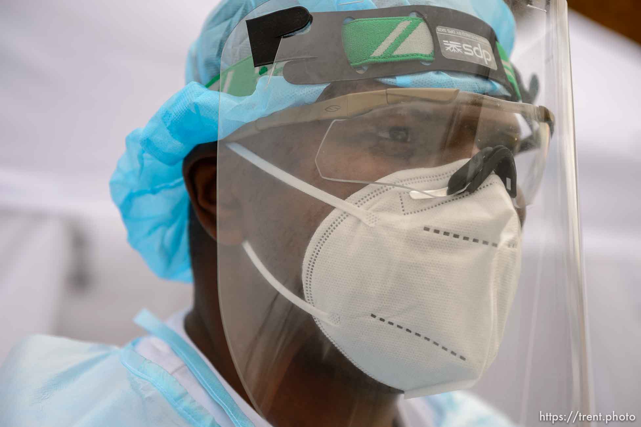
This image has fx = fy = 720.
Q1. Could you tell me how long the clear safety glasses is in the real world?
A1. 18 cm.

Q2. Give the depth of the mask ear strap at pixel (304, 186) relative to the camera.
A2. 41 cm.

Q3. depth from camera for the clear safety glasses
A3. 39 cm.

